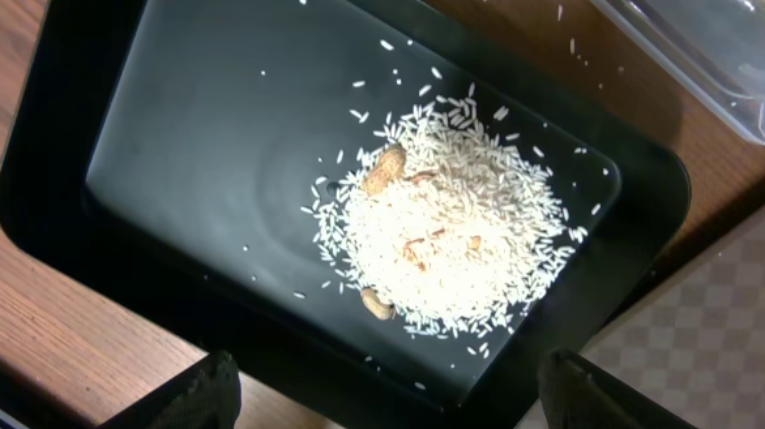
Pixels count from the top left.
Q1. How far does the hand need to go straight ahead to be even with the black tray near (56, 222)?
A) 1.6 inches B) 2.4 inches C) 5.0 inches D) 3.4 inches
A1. C)

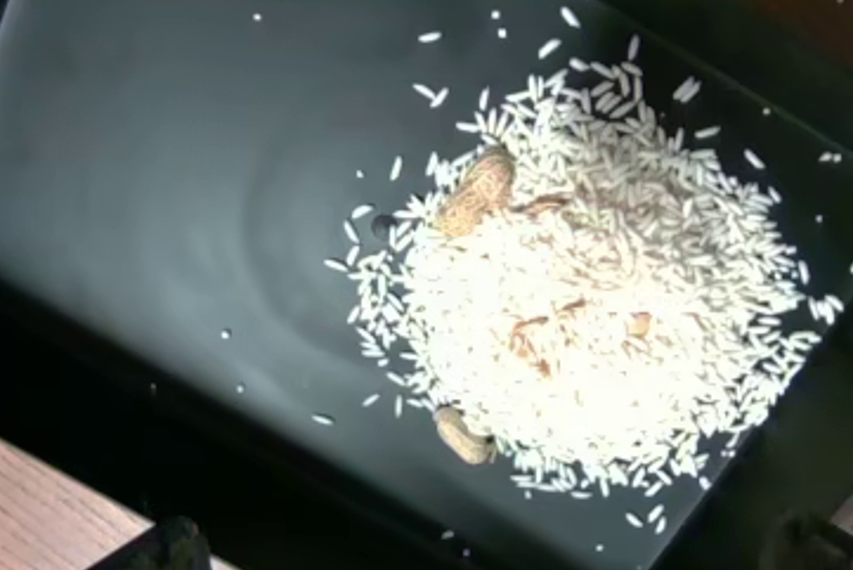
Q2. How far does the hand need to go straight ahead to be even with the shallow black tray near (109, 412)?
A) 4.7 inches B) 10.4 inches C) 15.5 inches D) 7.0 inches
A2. A)

